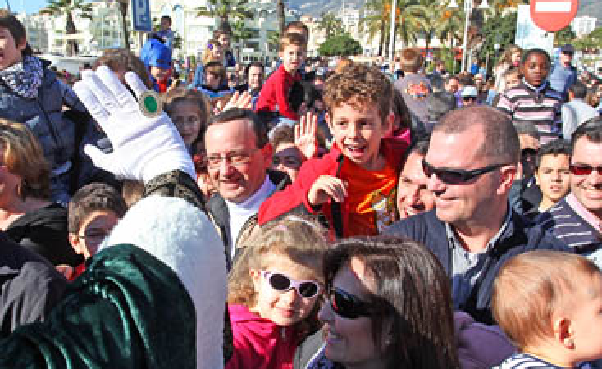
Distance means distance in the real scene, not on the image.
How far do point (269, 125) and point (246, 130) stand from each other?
3.19 meters

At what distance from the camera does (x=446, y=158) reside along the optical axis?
116 inches

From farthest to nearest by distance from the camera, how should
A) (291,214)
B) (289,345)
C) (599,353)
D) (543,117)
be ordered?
(543,117) > (291,214) > (289,345) > (599,353)

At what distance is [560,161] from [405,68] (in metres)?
5.63

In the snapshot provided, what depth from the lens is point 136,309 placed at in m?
1.07

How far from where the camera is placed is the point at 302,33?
7035 mm

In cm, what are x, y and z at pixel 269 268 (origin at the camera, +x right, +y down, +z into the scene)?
(-13, 34, 249)

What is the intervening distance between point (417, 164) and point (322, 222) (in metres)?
0.80

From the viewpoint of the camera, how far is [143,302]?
108 cm

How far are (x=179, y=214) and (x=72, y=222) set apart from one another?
2468 mm

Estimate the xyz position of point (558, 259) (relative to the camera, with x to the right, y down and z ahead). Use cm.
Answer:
(88, 26, 208)

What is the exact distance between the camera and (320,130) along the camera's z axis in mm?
5510

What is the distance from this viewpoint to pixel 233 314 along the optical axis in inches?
98.6

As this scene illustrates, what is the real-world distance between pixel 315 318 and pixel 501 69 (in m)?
9.63

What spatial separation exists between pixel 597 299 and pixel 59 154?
164 inches

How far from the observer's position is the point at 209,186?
15.5 ft

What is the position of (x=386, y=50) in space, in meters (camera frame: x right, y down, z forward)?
(8.84, -13.83, 64.44)

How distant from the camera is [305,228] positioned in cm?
260

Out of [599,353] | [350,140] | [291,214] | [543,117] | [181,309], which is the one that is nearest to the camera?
[181,309]

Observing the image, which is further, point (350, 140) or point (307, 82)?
point (307, 82)

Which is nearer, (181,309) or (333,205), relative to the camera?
(181,309)

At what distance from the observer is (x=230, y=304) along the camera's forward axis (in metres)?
2.65

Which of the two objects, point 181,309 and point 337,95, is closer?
point 181,309
